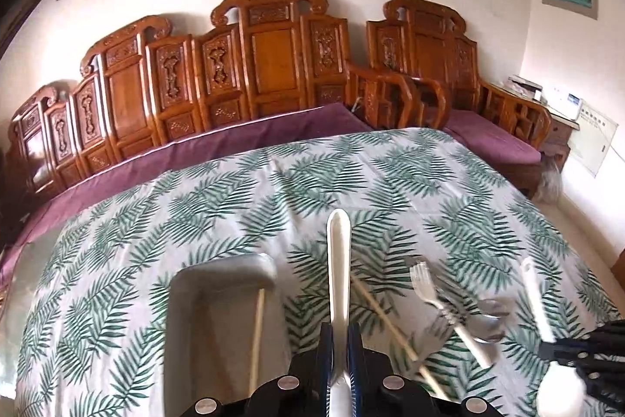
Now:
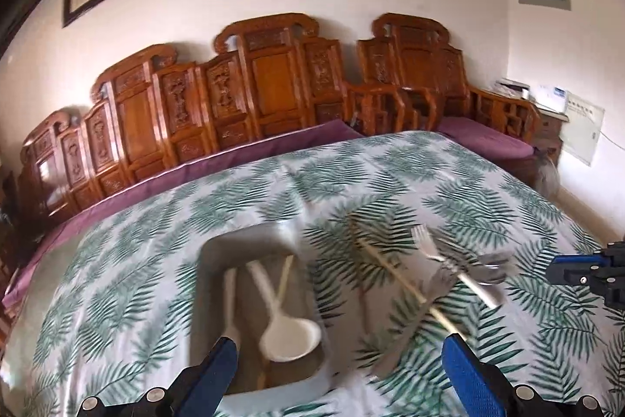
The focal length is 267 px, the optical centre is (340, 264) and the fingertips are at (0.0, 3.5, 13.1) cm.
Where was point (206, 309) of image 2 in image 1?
[180, 353]
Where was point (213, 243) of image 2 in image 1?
[185, 272]
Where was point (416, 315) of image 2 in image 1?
[405, 374]
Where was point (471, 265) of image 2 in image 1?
[469, 314]
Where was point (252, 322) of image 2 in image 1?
[227, 368]
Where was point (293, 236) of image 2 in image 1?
[275, 265]
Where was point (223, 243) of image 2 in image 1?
[196, 273]
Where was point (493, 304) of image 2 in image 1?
[486, 363]
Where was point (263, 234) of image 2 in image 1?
[240, 265]
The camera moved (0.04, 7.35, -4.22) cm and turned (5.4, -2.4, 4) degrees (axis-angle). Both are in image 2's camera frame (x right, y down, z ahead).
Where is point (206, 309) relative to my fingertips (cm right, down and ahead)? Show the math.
Match in image 1: (180, 353)
Lens distortion: too large to triangulate
Depth: about 26.4 cm
Right of the camera: about -14.6 cm
Down from the camera: about 4.9 cm
From the fingertips = (right, down, depth) - fingertips = (-14.6, 4.9, 26.4) - (0.0, 3.5, 13.1) = (-14.6, 1.4, 13.3) cm
If I closed now, would that point be between the fingertips? no
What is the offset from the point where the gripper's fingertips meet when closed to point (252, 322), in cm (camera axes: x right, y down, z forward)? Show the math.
Match in image 1: (227, 368)
Lens distortion: too large to triangulate
Depth: about 28.0 cm
Right of the camera: about -9.8 cm
Down from the camera: about 6.4 cm
From the fingertips = (right, down, depth) - fingertips = (-9.8, 6.4, 28.0) - (0.0, 3.5, 13.1) = (-9.8, 2.9, 14.9) cm
If I closed now, would that point be between the fingertips? no
